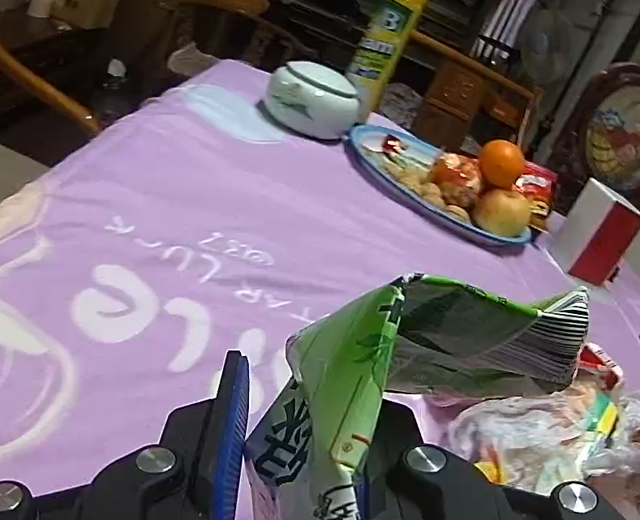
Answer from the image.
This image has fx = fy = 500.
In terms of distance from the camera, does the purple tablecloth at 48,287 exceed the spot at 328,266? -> No.
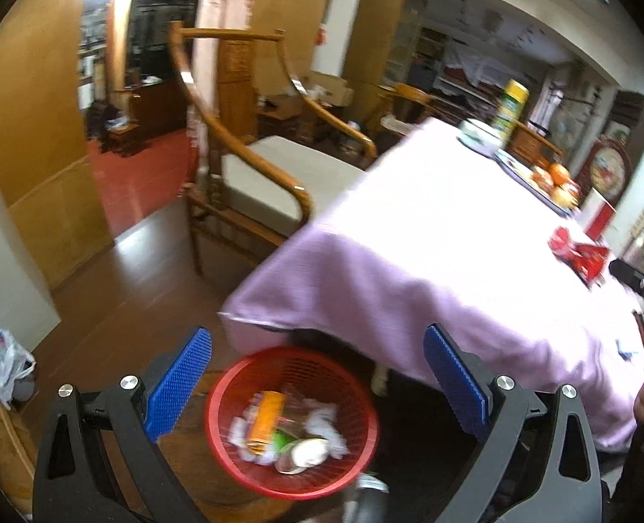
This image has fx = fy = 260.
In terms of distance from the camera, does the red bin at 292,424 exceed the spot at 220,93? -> No.
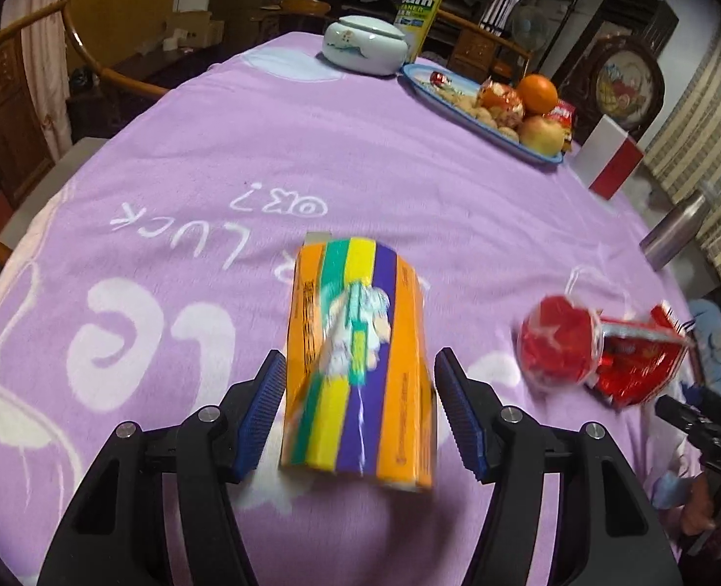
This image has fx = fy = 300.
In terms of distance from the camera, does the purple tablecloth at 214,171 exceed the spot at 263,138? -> No.
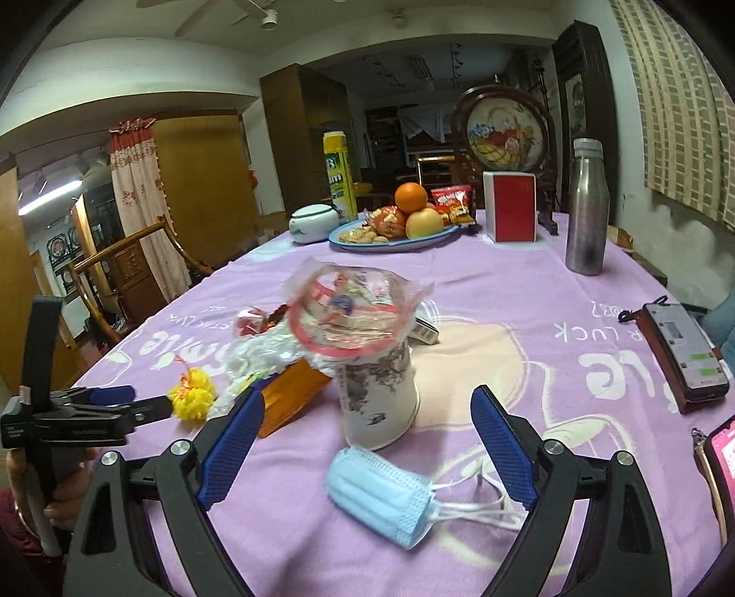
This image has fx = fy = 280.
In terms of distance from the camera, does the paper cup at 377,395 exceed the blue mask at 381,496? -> Yes.
